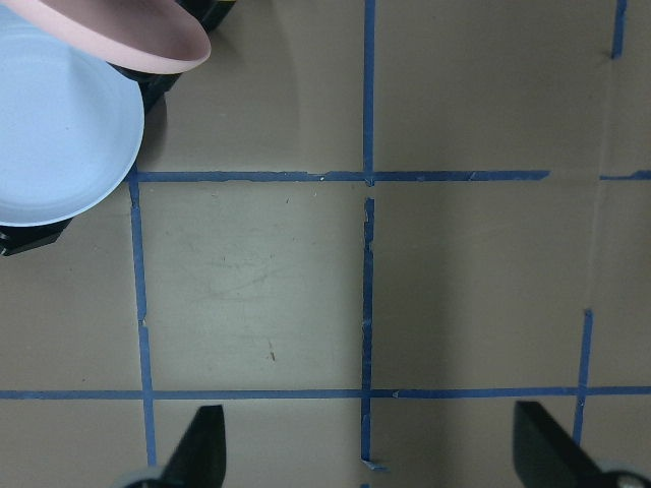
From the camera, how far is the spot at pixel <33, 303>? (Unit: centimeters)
Estimated at 50.4 centimeters.
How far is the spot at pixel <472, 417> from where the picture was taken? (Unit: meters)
Its depth is about 0.533 meters.
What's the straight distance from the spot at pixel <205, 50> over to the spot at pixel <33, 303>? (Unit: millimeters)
Somewhere around 328 millimeters.
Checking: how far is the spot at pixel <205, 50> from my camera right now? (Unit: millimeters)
Around 402 millimeters.
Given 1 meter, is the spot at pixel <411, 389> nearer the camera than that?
yes
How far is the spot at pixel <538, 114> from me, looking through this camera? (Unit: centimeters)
Estimated at 47.4 centimeters.
